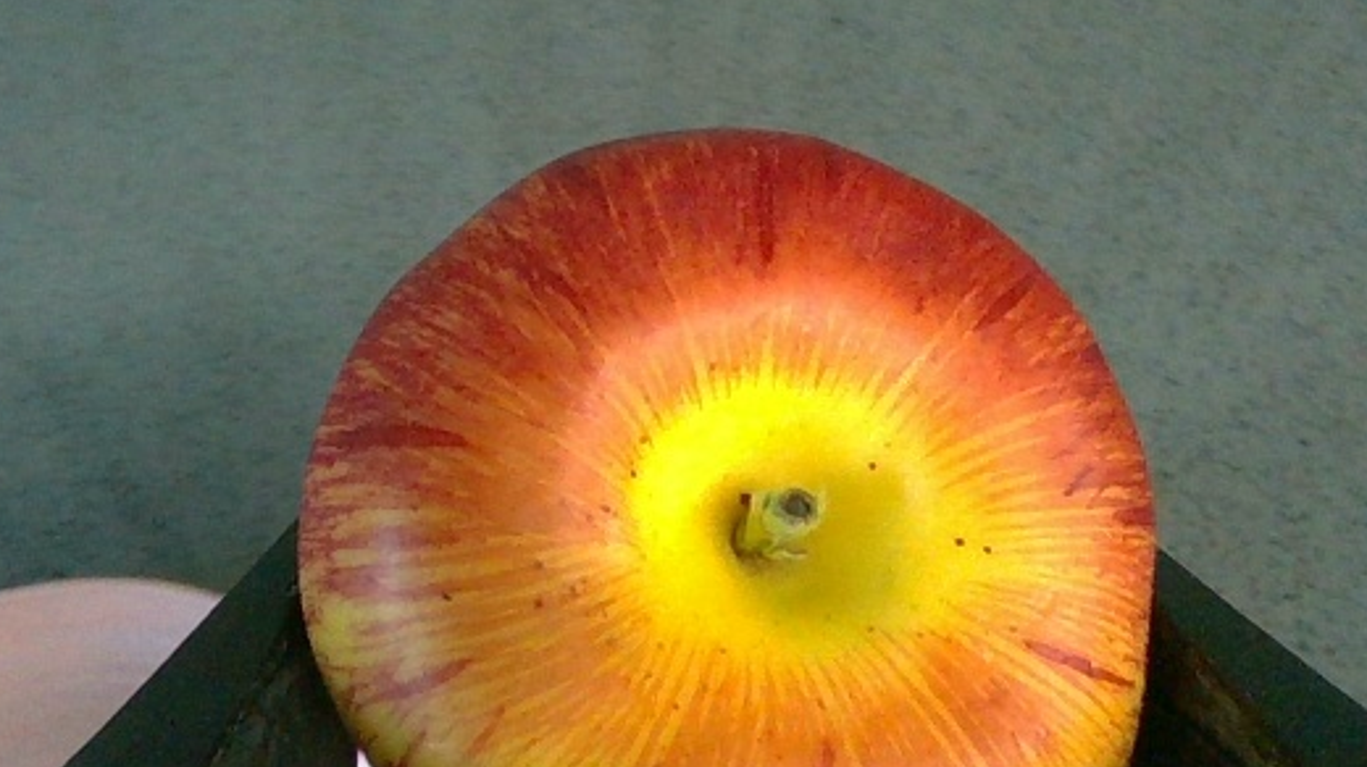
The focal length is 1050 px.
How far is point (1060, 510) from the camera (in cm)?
7.4
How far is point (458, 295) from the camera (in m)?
0.080
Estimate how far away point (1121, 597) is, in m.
0.073
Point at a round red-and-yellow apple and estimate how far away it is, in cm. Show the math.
Pixel: (732, 521)
Opposite edges: (303, 517), (1152, 517)
Apparent size = 1152 - 303 = 849 px
True size ≈ 6.2 cm
Depth = focal length × true size / apparent size = 1050 × 6.2 / 849 = 7.7 cm
